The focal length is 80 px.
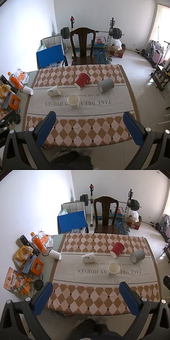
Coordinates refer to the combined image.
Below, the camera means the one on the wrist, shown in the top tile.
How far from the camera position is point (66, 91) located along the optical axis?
1.966 ft

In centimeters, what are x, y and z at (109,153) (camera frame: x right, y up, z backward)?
(31.5, -93.3, -76.1)

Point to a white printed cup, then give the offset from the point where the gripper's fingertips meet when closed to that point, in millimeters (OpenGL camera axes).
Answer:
(53,91), offset (-226, 2, -409)

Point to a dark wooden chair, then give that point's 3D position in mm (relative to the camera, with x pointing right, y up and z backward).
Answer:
(82, 45), at (-41, 658, -1249)

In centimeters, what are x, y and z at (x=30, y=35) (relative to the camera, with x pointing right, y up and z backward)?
(-79.3, 72.6, -79.4)

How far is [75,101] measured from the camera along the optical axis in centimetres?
49.0

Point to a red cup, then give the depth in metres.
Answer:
(82, 80), 0.572 metres

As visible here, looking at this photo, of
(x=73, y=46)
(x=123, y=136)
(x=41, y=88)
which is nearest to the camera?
(x=123, y=136)

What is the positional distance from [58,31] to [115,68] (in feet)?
6.967

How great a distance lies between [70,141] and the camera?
38.9cm

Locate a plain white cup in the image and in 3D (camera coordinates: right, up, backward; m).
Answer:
(28, 90), at (-0.474, -0.038, -0.551)

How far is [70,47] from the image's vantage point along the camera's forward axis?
7.674 feet

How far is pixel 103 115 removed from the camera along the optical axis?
1.579 ft

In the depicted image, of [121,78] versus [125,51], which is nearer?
[121,78]

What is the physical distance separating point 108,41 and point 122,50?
1.595 ft

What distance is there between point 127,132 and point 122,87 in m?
0.361

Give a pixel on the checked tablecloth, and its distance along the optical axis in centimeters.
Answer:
(85, 129), 43.5 centimeters

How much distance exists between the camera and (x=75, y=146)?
0.370 metres

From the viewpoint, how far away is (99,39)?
1.791m

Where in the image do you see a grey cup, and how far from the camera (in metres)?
[105,85], 0.535 metres

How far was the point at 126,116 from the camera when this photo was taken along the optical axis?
0.095 metres

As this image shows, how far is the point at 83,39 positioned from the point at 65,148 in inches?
64.86

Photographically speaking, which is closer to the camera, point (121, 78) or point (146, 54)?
point (121, 78)
